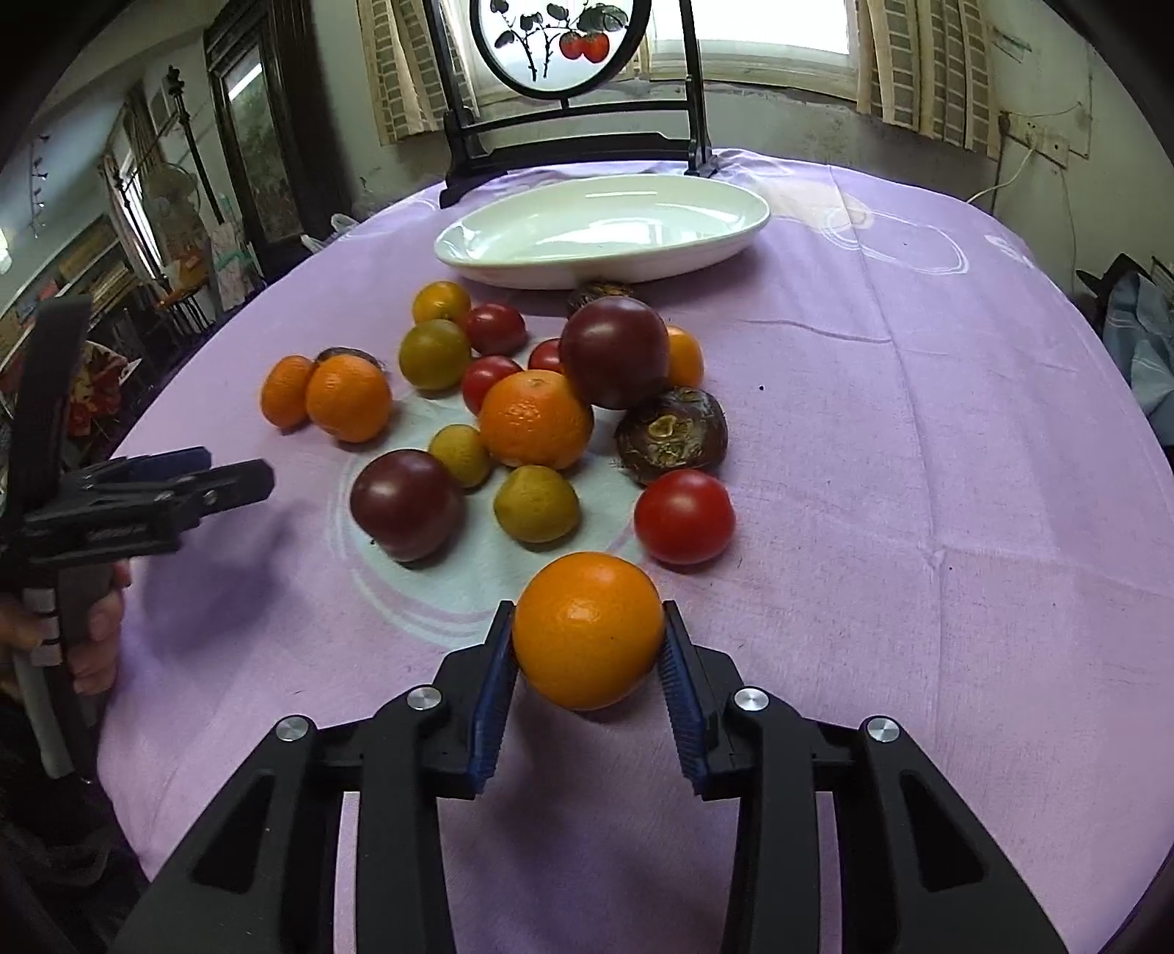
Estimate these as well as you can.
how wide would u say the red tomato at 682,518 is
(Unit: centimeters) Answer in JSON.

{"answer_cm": 3.0}

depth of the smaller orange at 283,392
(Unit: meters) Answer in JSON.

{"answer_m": 0.209}

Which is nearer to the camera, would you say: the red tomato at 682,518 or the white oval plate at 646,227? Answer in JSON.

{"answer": "red tomato"}

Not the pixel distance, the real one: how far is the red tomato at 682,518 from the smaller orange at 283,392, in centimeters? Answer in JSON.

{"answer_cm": 22.5}

